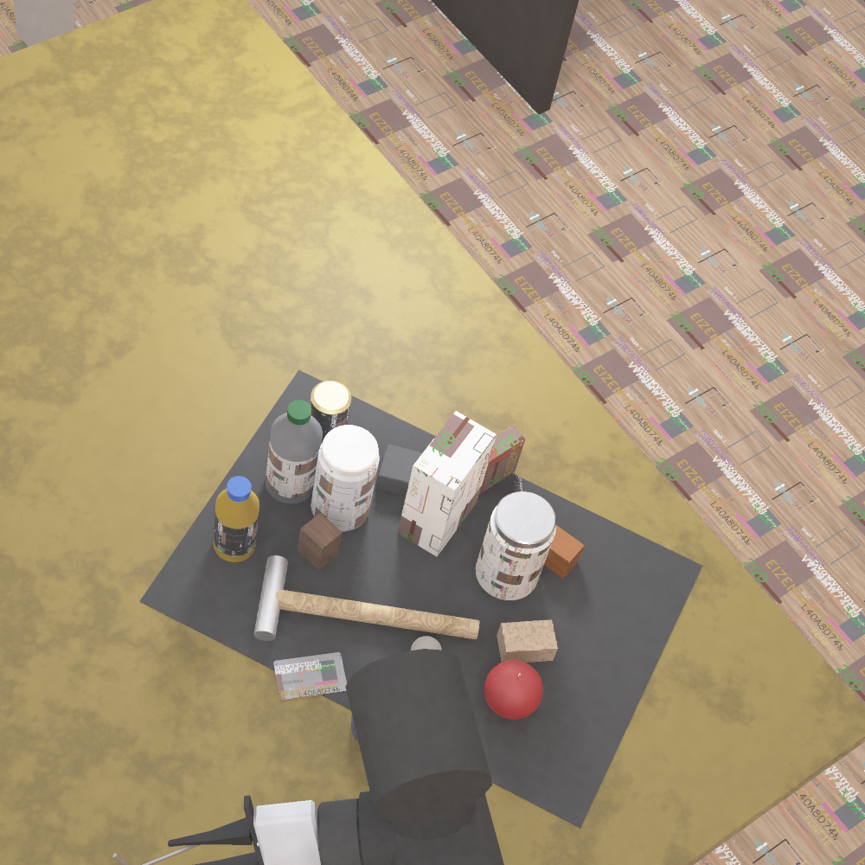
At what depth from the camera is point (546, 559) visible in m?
2.33

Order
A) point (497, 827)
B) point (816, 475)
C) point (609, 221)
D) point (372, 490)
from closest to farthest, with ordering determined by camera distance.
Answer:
point (497, 827) → point (372, 490) → point (816, 475) → point (609, 221)

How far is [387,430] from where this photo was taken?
7.960ft

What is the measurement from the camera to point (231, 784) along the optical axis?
211.2 centimetres

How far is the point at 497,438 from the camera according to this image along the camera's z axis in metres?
2.34

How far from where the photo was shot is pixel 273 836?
167.5cm

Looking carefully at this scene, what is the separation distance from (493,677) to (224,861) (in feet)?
1.79

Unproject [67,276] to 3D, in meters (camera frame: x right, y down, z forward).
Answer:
(-0.519, -0.222, 2.501)

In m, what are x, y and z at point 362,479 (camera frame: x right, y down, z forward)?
(-0.088, 0.060, 2.223)

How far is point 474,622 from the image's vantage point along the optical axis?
2.25m

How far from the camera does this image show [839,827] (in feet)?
9.81

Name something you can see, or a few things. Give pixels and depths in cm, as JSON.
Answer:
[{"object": "hammer", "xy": [345, 609], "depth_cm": 223.6}, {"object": "card", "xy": [310, 675], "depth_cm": 220.3}]

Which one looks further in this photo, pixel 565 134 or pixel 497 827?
pixel 565 134

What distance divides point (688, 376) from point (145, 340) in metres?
1.37

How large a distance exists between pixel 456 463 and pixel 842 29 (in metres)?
2.34

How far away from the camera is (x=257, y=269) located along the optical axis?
2553 mm

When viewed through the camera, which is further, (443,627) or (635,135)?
(635,135)

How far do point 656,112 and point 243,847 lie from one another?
2286mm
